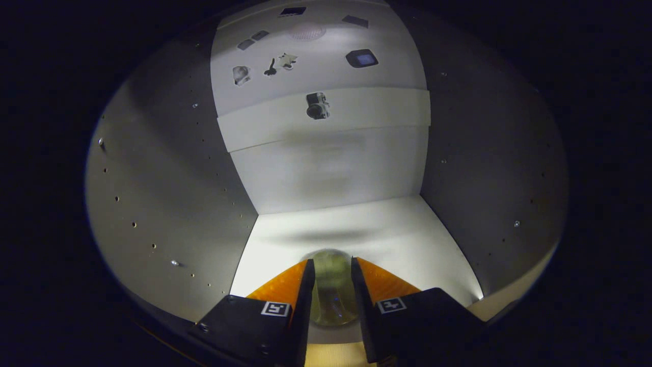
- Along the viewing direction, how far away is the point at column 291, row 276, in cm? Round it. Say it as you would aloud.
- eleven centimetres
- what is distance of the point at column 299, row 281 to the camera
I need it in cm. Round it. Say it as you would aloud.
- ten centimetres
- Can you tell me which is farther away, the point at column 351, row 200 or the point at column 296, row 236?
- the point at column 351, row 200
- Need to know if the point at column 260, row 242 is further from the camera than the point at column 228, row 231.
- yes
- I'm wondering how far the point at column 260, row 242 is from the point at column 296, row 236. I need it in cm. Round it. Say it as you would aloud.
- seven centimetres
